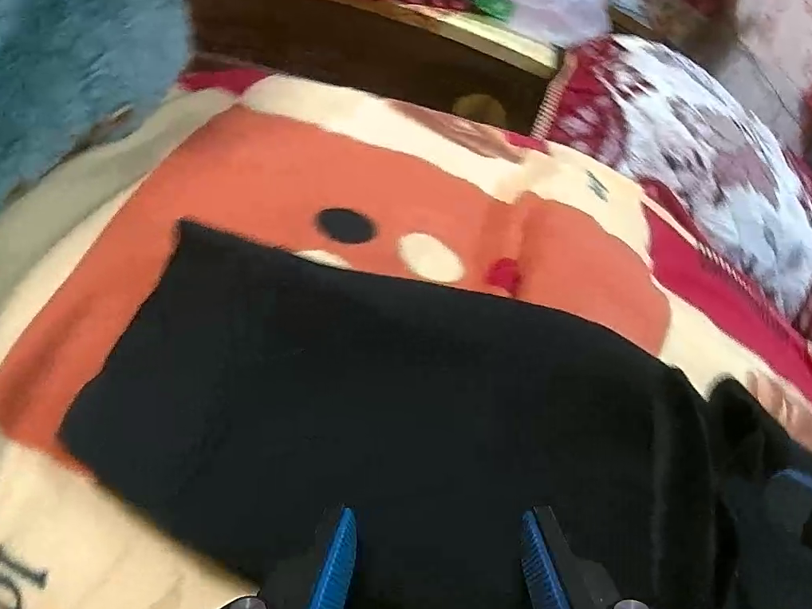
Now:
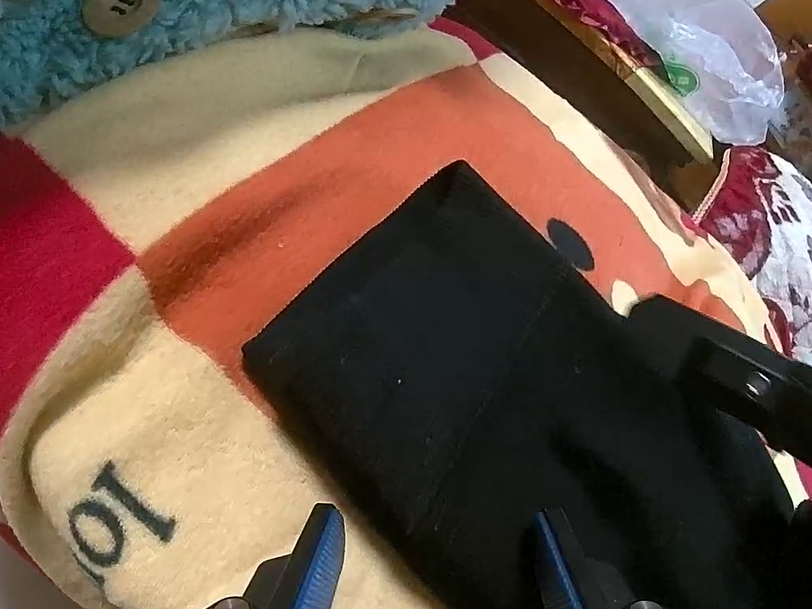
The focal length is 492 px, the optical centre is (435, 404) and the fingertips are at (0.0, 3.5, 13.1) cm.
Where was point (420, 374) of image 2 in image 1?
[166, 411]
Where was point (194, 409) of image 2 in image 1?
[41, 491]
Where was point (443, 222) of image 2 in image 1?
[177, 282]
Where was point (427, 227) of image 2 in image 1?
[166, 291]
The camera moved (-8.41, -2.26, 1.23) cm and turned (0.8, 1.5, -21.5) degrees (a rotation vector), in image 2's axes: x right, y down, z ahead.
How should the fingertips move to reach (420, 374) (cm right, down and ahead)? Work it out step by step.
In image 1: (166, 411)
Lens distortion: too large to triangulate
Depth by eye ≈ 13.5 cm
Right of the camera = (x - centre x) · depth / focal length = (420 - 435) · 13.5 / 492 = -0.4 cm
Down from the camera = (y - centre y) · depth / focal length = (374 - 404) · 13.5 / 492 = -0.8 cm
Offset = (right, down, depth) - fingertips = (-0.4, -0.8, 13.5) - (0.0, 3.5, 13.1) = (-0.4, -4.3, 0.4) cm
If I closed now, would that point be between the fingertips? no
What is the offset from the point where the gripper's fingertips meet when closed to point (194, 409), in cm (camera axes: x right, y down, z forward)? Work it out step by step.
In image 1: (41, 491)
Lens distortion: too large to triangulate
Depth by eye ≈ 11.4 cm
Right of the camera ≈ -6.1 cm
Down from the camera ≈ 0.1 cm
Offset = (right, down, depth) - fingertips = (-6.1, 0.1, 11.4) - (0.0, 3.5, 13.1) = (-6.1, -3.4, -1.7) cm
If I closed now, would that point be between the fingertips? no
